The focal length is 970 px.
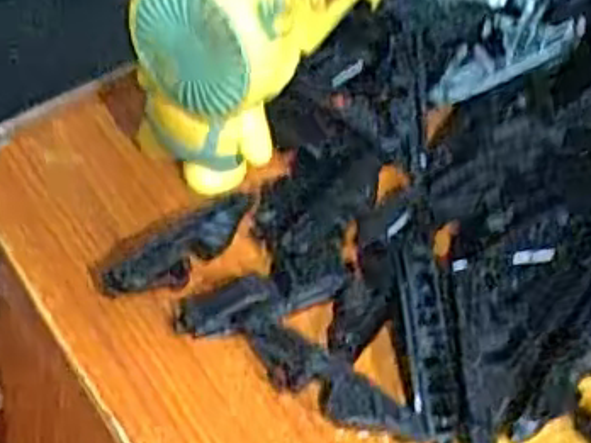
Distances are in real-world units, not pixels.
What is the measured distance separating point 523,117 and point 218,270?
166 mm

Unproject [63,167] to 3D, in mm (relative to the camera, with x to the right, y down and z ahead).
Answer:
(-104, -24, 428)

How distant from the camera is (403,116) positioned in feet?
1.571

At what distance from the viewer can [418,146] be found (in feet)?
1.535

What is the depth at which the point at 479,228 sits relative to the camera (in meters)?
0.426

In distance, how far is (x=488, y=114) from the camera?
1.554ft

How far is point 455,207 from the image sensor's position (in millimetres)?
434

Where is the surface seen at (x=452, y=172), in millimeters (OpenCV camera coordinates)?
(69, -22, 448)

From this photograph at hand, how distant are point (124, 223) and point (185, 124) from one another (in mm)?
51

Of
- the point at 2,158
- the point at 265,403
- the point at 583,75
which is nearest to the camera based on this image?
the point at 265,403

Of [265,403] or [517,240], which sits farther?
[517,240]

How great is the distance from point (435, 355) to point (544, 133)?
0.421 ft

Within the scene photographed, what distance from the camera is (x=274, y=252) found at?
1.367ft

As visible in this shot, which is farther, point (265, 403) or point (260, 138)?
point (260, 138)

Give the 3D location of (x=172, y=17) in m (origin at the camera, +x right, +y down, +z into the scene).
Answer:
(-0.048, -0.080, 0.377)

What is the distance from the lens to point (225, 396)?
1.228 feet

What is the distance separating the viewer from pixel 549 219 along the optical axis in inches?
16.85

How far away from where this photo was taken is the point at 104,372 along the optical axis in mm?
374

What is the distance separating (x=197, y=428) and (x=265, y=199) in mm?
113

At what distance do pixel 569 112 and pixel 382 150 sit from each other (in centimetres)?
8.6

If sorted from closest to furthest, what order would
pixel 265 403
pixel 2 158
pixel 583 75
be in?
pixel 265 403 < pixel 2 158 < pixel 583 75

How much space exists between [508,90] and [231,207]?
0.509 feet

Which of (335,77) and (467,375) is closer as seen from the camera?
(467,375)
